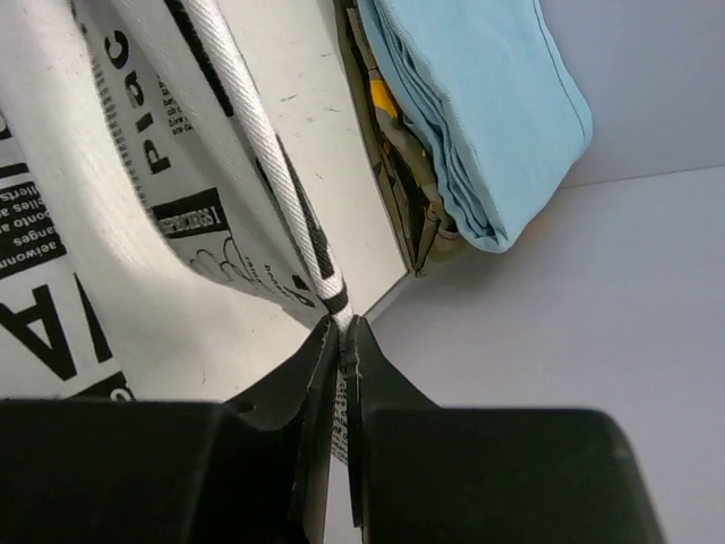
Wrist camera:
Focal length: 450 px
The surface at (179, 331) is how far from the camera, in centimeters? 28.4 cm
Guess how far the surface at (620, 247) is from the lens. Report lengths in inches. 15.9 in
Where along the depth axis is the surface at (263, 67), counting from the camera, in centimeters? 32.6 cm
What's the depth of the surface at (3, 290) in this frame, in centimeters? 22.2 cm
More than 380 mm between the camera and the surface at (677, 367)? no
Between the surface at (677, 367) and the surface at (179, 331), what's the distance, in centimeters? 31.0 cm
